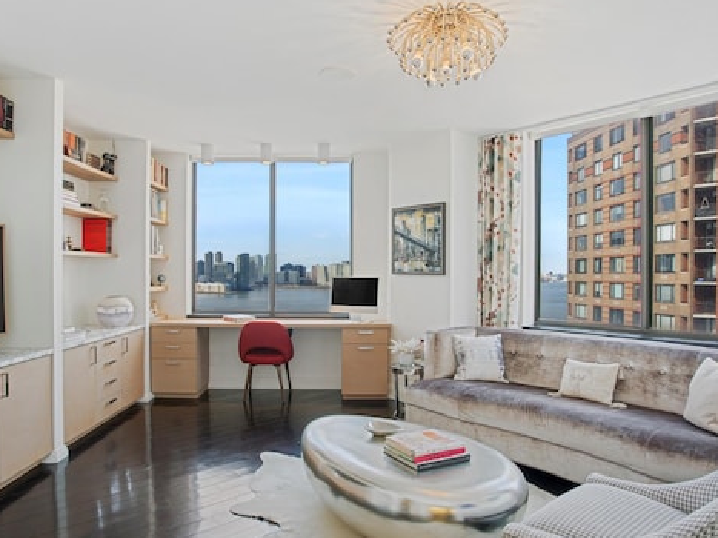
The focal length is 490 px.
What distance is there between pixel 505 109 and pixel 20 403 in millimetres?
3960

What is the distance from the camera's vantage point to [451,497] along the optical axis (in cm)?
195

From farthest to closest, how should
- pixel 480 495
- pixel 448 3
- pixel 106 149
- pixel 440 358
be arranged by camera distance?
1. pixel 106 149
2. pixel 440 358
3. pixel 448 3
4. pixel 480 495

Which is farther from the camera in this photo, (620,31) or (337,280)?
(337,280)

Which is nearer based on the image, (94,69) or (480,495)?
(480,495)

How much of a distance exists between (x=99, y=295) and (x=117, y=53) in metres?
2.61

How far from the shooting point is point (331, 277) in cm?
571

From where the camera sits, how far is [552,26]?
2621 millimetres

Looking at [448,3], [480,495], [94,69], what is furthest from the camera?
[94,69]

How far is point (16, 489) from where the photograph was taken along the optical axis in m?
2.80

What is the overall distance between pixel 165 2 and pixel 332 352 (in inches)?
152

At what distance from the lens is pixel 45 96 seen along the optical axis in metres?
3.25

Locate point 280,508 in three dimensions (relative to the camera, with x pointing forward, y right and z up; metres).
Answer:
(2.59, -0.42, -1.29)

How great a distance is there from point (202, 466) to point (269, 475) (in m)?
0.51

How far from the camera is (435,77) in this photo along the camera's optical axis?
253 cm

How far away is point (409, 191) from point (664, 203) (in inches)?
83.8

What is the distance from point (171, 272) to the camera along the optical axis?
5.40 meters

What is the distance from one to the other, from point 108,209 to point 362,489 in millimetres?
3915

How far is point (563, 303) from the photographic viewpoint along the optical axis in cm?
443

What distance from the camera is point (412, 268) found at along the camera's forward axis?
4.82 meters

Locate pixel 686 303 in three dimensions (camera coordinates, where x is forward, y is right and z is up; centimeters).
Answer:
(371, 245, -26)

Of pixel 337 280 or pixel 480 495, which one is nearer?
pixel 480 495

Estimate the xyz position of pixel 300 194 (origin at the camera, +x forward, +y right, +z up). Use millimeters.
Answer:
(5734, -687, 865)
